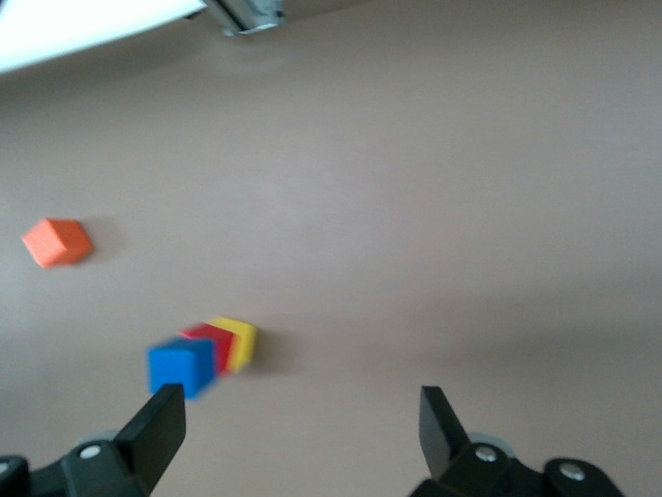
Input: Along the gripper's forward direction, how far do the fingertips have left to the blue block near (182,361)?
a: 4.5 inches
b: 9.0 inches
c: 18.1 inches
d: 36.2 inches
Output: b: 9.0 inches
Input: Distance of the yellow block near (242,347) from the lens?
a: 20.2 inches
b: 11.6 inches
Output: a: 20.2 inches
Input: How far must you still advance to be level with the red block near (203,330)?
a: 12.0 inches
b: 7.9 inches
Output: a: 12.0 inches
Input: which way to nudge the arm for the red block near (203,330), left or right
a: right
b: left
Output: b: left
Input: Side offset from my fingertips to the blue block near (182,361)?
a: left 5.4 inches
b: right 5.4 inches
Output: a: left 5.4 inches
Input: To grab the yellow block near (242,347), do I steer left or right?
a: right
b: left
Output: b: left
